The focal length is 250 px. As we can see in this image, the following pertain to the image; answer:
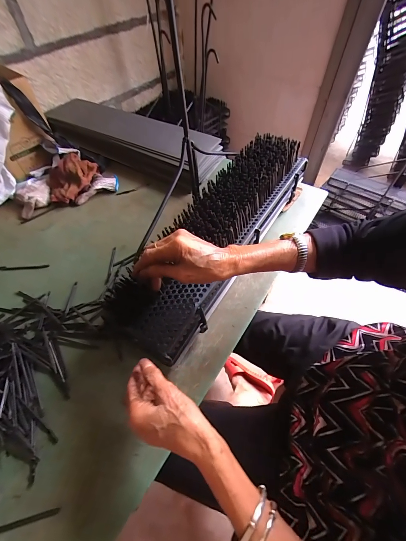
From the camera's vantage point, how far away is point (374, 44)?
5.278 ft

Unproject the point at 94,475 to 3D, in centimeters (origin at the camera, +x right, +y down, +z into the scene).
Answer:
(-14.9, 28.4, 34.9)

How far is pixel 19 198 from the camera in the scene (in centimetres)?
68.5

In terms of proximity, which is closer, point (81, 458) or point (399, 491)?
point (399, 491)

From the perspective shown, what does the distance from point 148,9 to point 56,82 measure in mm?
514

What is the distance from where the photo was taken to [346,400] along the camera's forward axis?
0.34 metres

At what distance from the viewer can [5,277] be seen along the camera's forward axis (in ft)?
1.85

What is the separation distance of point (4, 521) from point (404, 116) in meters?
2.77

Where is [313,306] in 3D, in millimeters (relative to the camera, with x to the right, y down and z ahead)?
(468, 154, 1072)

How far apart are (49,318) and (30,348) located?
0.06 metres

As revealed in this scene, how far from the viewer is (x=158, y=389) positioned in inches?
11.73

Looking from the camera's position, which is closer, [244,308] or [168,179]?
[244,308]

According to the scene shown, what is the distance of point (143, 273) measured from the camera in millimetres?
347

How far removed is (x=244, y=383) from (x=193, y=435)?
23.08 inches

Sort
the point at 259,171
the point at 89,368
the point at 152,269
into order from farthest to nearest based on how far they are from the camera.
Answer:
the point at 259,171, the point at 89,368, the point at 152,269

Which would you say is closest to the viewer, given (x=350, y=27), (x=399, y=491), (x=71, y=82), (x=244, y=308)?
(x=399, y=491)

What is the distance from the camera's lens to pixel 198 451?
0.26 m

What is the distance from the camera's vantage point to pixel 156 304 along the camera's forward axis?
426mm

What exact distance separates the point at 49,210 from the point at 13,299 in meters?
0.29

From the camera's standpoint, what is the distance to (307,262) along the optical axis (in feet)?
1.28

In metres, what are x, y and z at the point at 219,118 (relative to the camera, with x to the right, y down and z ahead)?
(0.091, -0.835, 1.384)

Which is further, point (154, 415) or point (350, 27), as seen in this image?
point (350, 27)

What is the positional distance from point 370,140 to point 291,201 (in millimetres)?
1719
